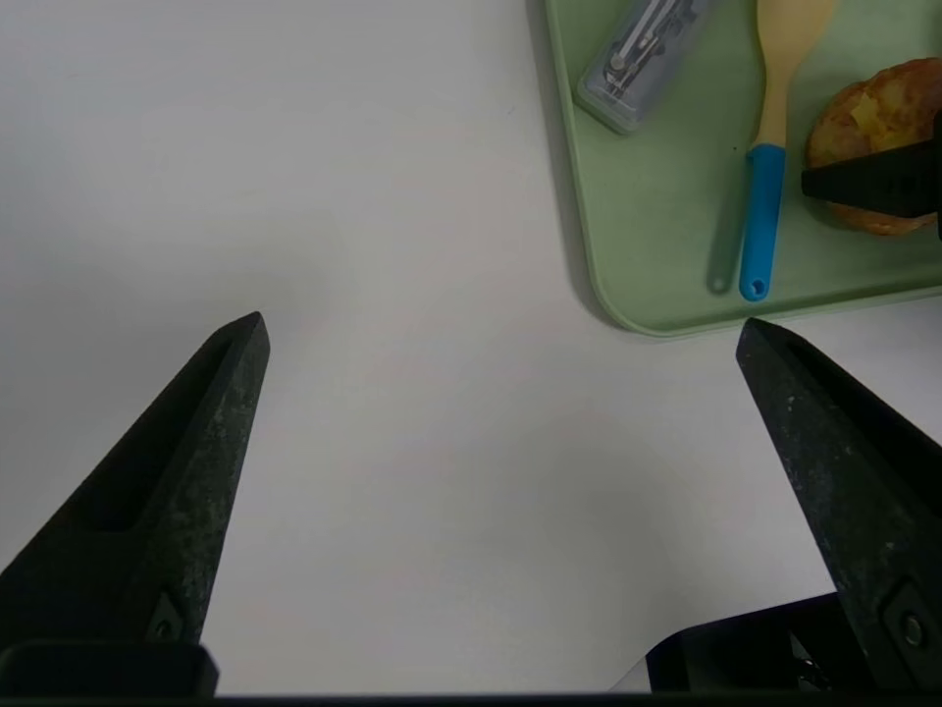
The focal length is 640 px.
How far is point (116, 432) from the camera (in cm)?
27.2
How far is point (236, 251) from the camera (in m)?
0.279
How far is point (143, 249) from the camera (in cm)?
27.4
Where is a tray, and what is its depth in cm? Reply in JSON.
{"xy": [657, 178], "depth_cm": 30.5}
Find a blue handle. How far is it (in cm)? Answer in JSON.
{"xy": [766, 155], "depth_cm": 29.9}
